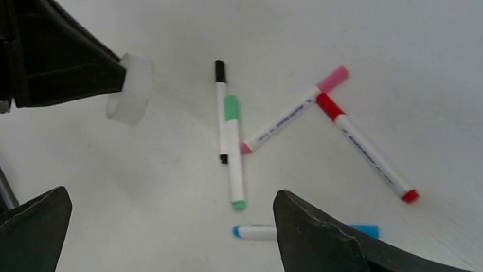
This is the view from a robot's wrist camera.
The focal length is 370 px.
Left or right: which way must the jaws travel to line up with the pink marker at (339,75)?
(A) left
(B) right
(B)

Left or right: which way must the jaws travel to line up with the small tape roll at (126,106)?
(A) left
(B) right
(A)

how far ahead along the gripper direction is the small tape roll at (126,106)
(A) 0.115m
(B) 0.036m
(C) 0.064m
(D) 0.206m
(A)

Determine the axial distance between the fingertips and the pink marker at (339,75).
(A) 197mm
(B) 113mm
(A)

